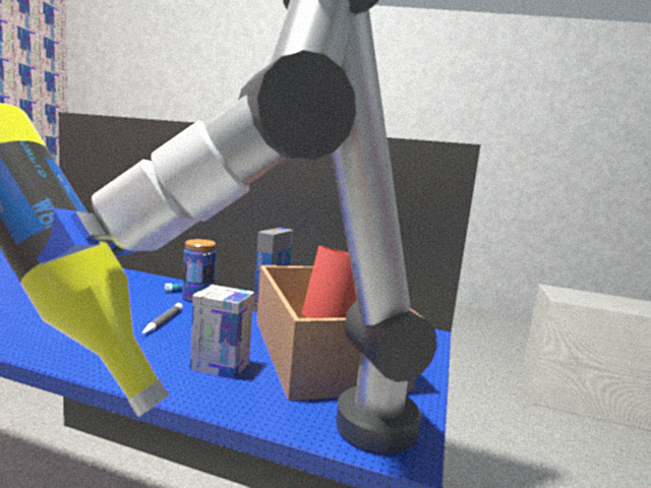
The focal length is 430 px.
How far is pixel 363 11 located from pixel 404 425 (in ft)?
1.496

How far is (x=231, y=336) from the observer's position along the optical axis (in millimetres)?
641

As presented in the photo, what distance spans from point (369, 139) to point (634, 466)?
222.5 cm

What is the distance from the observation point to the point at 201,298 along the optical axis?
642 millimetres

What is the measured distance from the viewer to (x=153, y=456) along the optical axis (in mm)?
1652

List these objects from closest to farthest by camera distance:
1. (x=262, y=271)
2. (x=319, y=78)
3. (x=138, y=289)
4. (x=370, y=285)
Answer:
(x=319, y=78) < (x=370, y=285) < (x=262, y=271) < (x=138, y=289)

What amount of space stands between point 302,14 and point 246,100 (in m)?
0.093

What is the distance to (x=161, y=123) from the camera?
4.700 ft

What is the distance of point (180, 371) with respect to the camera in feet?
2.168

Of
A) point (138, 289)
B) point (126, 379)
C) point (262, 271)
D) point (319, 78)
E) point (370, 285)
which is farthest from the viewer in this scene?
point (138, 289)

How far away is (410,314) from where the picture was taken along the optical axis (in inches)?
19.66

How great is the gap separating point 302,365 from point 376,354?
15.7cm

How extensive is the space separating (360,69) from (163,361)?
1.751 ft

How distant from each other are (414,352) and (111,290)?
330mm

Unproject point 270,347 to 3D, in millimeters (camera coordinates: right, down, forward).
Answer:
(-96, 179, 746)

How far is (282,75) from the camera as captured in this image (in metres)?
0.325

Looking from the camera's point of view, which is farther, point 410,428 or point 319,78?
point 410,428

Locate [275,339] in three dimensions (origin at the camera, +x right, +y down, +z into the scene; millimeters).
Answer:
(-83, 156, 708)

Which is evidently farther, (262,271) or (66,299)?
(262,271)

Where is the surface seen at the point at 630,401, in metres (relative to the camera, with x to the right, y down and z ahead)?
(1.544, 0.796, 2.180)

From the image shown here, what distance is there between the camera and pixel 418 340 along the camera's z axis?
0.503 metres

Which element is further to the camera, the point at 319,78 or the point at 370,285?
the point at 370,285

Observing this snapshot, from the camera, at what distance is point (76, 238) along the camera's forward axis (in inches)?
12.76
